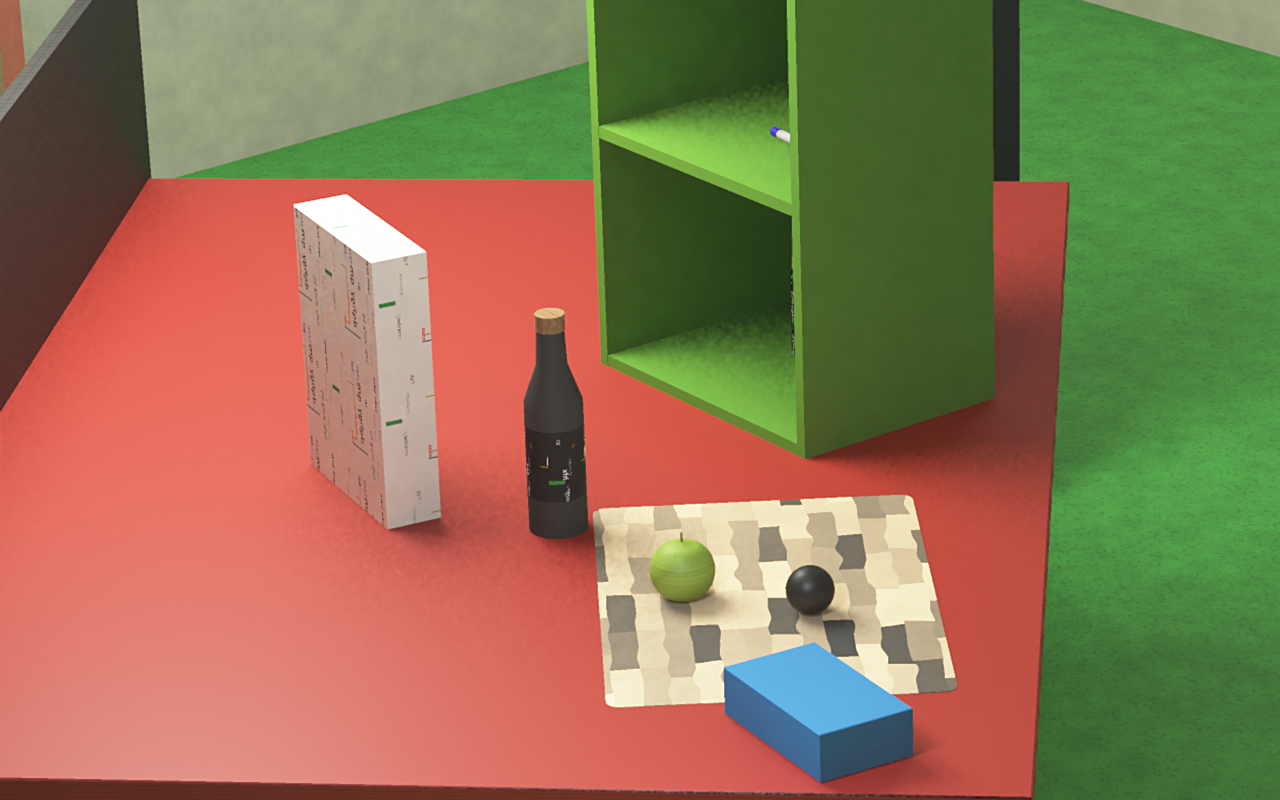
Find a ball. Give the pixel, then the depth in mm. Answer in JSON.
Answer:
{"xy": [810, 589], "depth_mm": 4253}

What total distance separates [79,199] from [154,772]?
132.1 centimetres

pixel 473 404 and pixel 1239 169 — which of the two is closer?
pixel 473 404

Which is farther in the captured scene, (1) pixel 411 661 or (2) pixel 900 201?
(2) pixel 900 201

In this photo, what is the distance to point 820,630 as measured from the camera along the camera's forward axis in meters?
4.247

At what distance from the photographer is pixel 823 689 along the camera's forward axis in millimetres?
4017

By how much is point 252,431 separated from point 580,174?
3.013 meters

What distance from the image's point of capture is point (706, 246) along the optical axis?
194.51 inches

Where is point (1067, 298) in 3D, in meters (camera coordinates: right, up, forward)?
(0.679, 0.161, 7.090)

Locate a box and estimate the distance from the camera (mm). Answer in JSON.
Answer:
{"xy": [818, 712], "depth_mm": 3974}

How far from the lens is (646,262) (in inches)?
192.74

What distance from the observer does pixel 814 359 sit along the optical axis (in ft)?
15.122

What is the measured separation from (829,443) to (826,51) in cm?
42.7

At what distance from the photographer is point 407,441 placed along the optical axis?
14.711 feet

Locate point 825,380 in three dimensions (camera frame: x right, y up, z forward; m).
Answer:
(0.192, 0.020, 4.627)

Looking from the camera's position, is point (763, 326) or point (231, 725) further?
point (763, 326)

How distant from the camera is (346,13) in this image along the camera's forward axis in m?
7.934

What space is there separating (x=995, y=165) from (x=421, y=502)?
5.932 ft

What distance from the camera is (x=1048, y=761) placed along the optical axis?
5.581 m
